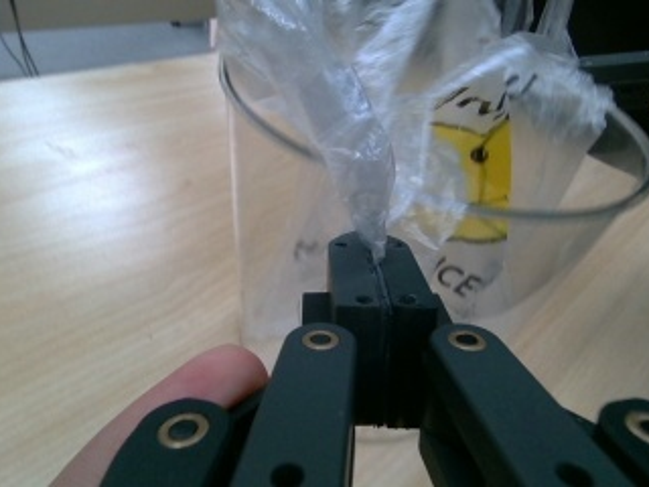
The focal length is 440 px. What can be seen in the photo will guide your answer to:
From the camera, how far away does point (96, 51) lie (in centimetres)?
202.5

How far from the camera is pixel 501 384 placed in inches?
2.48

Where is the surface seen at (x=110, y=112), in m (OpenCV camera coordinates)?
(-0.210, -0.128, 0.430)

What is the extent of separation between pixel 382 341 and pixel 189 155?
0.354 m

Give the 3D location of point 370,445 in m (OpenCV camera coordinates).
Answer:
(0.023, 0.103, 0.223)

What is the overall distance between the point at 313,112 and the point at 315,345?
0.188ft

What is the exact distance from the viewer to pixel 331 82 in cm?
10.3

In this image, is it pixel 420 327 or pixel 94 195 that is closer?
pixel 420 327

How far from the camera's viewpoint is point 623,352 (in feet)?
0.966

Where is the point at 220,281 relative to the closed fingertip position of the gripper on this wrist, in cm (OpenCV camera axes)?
(-7.9, 1.7, 17.6)

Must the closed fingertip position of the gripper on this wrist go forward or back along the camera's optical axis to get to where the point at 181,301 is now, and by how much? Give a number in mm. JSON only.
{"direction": "forward", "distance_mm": 159}

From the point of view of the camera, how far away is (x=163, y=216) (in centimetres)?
32.8

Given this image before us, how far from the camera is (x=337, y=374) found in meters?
0.065

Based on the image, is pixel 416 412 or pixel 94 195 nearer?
pixel 416 412

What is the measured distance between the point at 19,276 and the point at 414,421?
10.82 inches

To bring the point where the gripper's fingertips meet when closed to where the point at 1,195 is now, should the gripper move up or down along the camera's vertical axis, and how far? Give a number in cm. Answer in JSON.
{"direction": "up", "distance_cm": 4.2}

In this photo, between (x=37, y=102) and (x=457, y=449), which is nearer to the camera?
(x=457, y=449)

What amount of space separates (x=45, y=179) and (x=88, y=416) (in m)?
0.210

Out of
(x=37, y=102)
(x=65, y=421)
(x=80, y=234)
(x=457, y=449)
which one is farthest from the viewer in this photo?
(x=37, y=102)

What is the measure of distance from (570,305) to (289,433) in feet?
1.068

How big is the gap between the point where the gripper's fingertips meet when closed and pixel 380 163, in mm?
29

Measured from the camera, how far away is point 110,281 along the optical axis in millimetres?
276

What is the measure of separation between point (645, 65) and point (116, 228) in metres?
0.325

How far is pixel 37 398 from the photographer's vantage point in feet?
0.707

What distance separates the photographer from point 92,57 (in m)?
1.973

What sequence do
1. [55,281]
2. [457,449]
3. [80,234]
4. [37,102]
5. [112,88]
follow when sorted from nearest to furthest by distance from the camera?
[457,449], [55,281], [80,234], [37,102], [112,88]

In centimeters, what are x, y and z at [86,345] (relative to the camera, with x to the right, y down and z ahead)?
(-13.1, 5.6, 24.1)
